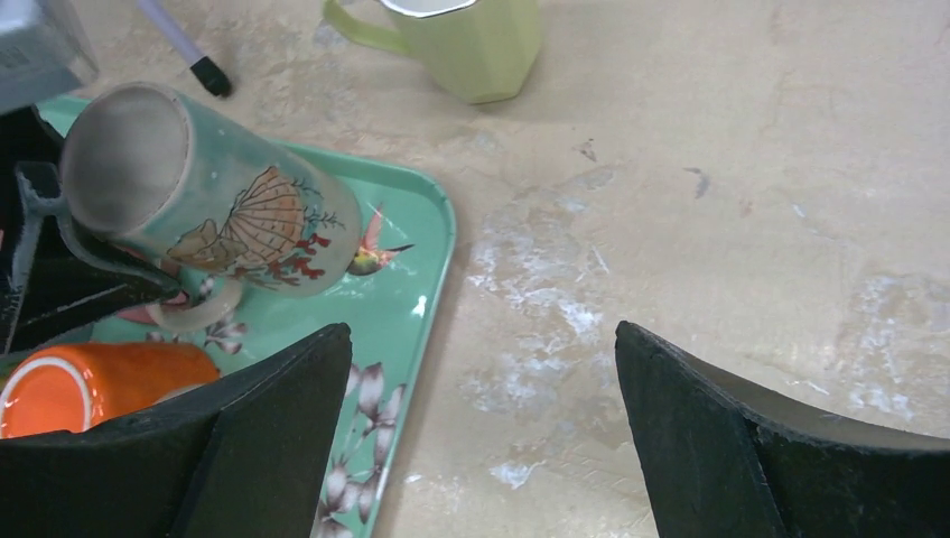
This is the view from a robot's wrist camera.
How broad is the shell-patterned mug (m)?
0.074 m

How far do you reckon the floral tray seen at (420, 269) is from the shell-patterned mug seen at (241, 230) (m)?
0.114 m

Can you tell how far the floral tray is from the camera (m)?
0.321 m

